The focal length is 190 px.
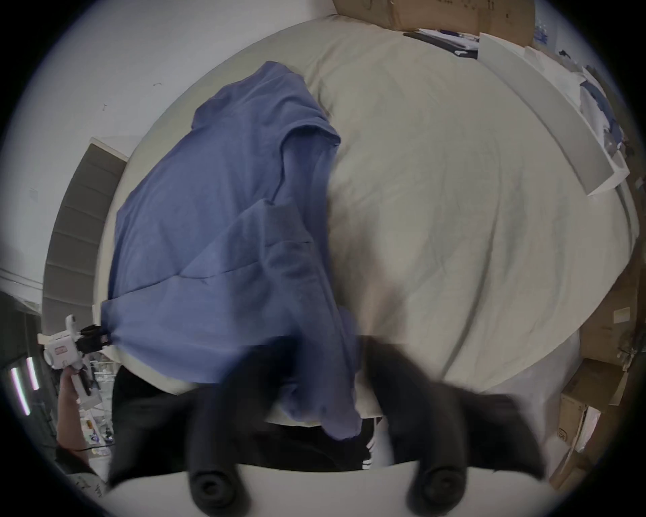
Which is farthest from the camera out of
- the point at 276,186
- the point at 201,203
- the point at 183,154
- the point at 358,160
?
the point at 183,154

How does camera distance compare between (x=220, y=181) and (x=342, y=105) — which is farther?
(x=220, y=181)

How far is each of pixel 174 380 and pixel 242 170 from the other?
0.925ft

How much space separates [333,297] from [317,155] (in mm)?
141

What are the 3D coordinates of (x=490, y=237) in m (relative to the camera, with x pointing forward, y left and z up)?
(0.102, -0.120, 0.015)

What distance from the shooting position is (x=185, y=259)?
0.631 feet

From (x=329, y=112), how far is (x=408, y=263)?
16.8 centimetres

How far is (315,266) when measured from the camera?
13.8cm

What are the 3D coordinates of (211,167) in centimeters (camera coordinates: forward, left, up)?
(20.6, 14.7, 12.0)

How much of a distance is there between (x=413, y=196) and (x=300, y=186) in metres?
0.098

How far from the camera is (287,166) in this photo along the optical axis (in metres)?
0.170

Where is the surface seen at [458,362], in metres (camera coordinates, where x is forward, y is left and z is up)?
(0.098, -0.093, -0.072)

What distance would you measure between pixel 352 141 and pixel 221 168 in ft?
0.528

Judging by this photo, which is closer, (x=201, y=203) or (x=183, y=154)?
(x=201, y=203)

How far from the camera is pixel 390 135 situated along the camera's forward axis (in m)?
0.138

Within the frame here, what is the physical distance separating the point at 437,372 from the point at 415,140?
0.595 feet

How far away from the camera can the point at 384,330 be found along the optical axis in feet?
0.378

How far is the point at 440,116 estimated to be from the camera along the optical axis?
0.127 m

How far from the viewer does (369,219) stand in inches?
5.14

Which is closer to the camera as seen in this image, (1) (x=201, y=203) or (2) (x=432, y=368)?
(2) (x=432, y=368)

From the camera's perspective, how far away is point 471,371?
0.304ft

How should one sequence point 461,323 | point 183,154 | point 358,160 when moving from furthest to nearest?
point 183,154 → point 358,160 → point 461,323

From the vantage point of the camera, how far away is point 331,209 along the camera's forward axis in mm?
144
